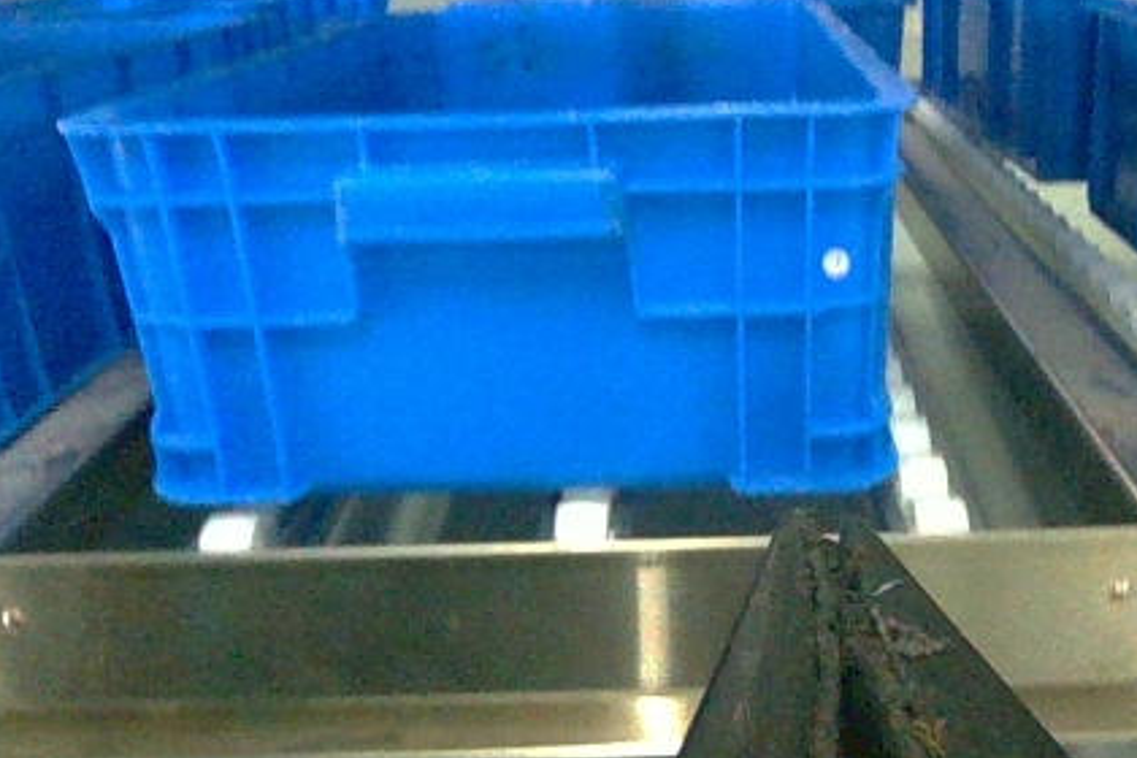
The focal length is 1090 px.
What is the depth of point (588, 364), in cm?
42.7
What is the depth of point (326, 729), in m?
0.422
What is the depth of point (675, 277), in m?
0.408
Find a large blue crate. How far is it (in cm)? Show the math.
Pixel: (504, 244)
Edges: (117, 256), (888, 240)
Apparent size = √((888 − 117)² + (256 − 240)²) = 771 px
Real size ≈ 29.5 cm
Distance = focal length × real size / apparent size = 1090 × 29.5 / 771 = 41.7 cm
